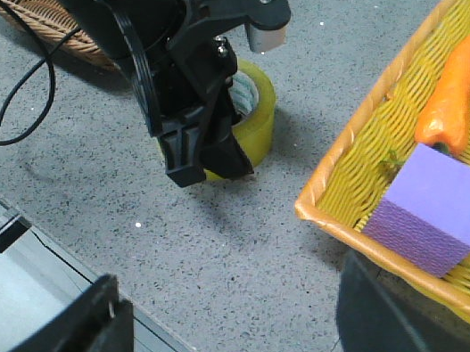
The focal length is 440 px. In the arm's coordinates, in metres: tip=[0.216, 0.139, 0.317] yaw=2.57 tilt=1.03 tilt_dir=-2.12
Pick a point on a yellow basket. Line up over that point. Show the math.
Yellow basket: at (347, 184)
Spot straight below the gripper: below the picture
Gap right in the picture ~ 0.081 m
Gap up in the picture ~ 0.151 m
Picture right, in the arm's axes = (cos(yaw), sin(yaw)) = (cos(2.57), sin(2.57)) = (-0.841, 0.541)
Picture up, in the arm's axes = (-sin(yaw), cos(yaw)) = (-0.541, -0.841)
Move = gap right * picture right + gap up * picture up = 0.081 * (-0.841, 0.541) + 0.151 * (-0.541, -0.841) = (-0.150, -0.083) m
Target = tip + move = (0.216, 0.139) + (-0.150, -0.083) = (0.066, 0.056) m
Length of the move = sqrt((-0.150)**2 + (-0.083)**2) = 0.171 m
Lined up before the move (within 0.02 m)? 0.171 >= 0.02, so no
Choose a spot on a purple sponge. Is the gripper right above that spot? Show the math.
Purple sponge: at (431, 217)
Spot straight below the gripper: below the picture
Gap right in the picture ~ 0.120 m
Gap up in the picture ~ 0.105 m
Picture right, in the arm's axes = (cos(yaw), sin(yaw)) = (cos(2.57), sin(2.57)) = (-0.841, 0.541)
Picture up, in the arm's axes = (-sin(yaw), cos(yaw)) = (-0.541, -0.841)
Move = gap right * picture right + gap up * picture up = 0.120 * (-0.841, 0.541) + 0.105 * (-0.541, -0.841) = (-0.158, -0.023) m
Target = tip + move = (0.216, 0.139) + (-0.158, -0.023) = (0.058, 0.116) m
Length of the move = sqrt((-0.158)**2 + (-0.023)**2) = 0.160 m
Lined up (within 0.02 m)? 0.160 >= 0.02, so no
